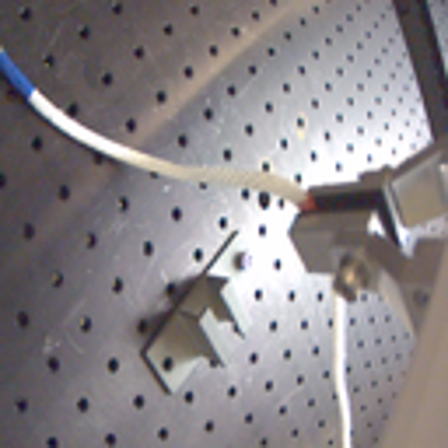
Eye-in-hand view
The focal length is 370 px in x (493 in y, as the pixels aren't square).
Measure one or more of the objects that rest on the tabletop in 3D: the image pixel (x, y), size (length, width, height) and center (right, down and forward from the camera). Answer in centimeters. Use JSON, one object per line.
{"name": "gray metal bracket", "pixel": [194, 334], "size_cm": [8.8, 3.2, 2.9], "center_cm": [-0.5, 4.2, 22.2]}

